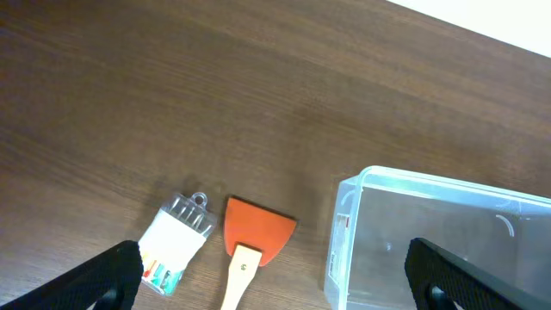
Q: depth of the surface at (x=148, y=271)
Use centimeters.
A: 33.1
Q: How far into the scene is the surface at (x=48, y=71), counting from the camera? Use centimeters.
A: 37.8
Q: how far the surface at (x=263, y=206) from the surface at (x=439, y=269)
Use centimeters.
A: 31.5
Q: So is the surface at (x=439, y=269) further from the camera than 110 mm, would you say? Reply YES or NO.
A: NO
